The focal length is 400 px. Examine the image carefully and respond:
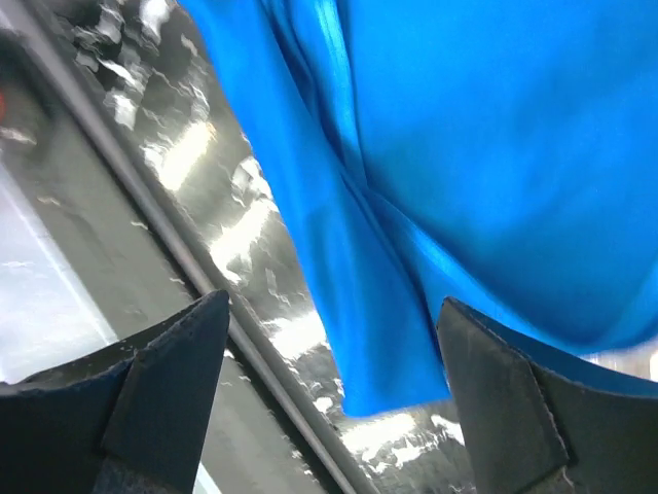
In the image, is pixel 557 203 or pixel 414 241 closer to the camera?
pixel 557 203

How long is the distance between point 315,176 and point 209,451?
10.46 inches

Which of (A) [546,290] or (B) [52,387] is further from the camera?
(A) [546,290]

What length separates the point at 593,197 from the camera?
0.477ft

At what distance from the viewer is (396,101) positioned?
0.169 m

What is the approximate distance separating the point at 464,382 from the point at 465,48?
0.395 feet

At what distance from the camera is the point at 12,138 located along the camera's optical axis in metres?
0.325

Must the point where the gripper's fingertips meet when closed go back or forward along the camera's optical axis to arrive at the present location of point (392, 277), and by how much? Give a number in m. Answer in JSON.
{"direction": "forward", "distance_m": 0.024}

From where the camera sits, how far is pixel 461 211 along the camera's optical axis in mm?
169

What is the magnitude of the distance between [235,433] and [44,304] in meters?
0.246

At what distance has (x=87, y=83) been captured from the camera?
0.880ft

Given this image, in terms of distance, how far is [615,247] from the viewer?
146mm

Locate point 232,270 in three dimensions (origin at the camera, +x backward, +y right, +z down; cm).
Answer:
(-25.4, -6.3, 1.2)

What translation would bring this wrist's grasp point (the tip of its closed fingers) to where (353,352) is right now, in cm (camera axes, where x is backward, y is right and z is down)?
(-2.9, 1.1, 2.5)

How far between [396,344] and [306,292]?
0.236 ft

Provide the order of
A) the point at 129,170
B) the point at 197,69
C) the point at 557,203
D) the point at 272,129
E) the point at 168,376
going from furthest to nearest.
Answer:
the point at 129,170 → the point at 197,69 → the point at 272,129 → the point at 557,203 → the point at 168,376

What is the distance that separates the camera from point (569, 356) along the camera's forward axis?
88mm

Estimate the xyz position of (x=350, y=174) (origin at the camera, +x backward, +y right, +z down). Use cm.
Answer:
(-18.3, 0.8, -3.5)

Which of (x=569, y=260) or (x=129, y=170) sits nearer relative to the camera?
(x=569, y=260)

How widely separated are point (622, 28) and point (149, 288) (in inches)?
11.93

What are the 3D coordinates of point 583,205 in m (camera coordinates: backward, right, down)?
(-0.147, 0.092, -0.017)

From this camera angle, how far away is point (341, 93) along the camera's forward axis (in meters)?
0.178

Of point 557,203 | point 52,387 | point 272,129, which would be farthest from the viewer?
point 272,129

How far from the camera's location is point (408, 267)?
17.8 cm

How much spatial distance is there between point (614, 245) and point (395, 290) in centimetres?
8.3

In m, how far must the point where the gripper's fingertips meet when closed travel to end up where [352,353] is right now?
0.040

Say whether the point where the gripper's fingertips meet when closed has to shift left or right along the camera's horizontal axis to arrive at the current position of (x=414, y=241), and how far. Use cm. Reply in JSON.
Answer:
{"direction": "right", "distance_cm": 3.7}
